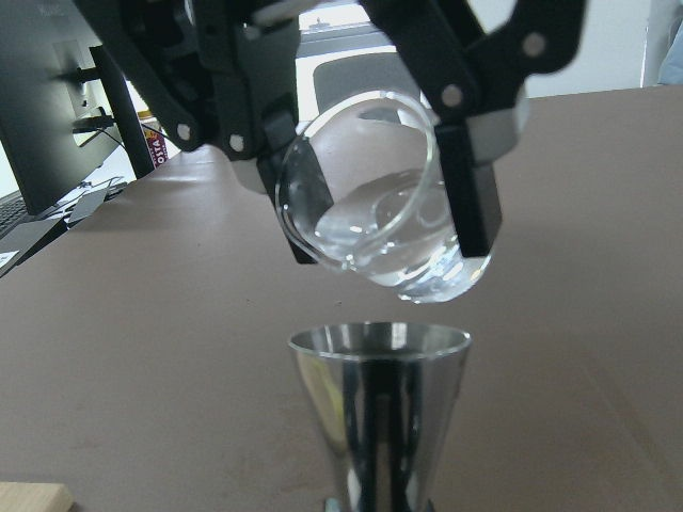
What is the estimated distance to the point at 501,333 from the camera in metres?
0.395

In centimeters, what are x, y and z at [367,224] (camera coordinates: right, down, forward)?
(0.7, -1.0, 13.9)

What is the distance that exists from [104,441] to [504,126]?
1.150 ft

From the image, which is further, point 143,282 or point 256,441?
point 143,282

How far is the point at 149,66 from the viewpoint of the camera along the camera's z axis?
13.3 centimetres

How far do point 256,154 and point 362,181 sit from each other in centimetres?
3.1

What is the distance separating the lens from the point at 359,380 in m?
0.171

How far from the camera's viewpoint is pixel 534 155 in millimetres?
756

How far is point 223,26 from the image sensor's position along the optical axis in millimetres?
111

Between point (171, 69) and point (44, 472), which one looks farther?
point (44, 472)

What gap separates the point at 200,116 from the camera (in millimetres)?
137

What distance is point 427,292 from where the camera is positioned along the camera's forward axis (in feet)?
0.492

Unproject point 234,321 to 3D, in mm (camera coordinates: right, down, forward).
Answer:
(-100, 58, 460)

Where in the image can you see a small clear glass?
(352, 219)

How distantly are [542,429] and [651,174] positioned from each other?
479 millimetres

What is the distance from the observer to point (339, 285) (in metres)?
0.493

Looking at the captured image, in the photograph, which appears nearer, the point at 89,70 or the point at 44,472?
the point at 44,472

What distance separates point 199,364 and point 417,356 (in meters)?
0.287
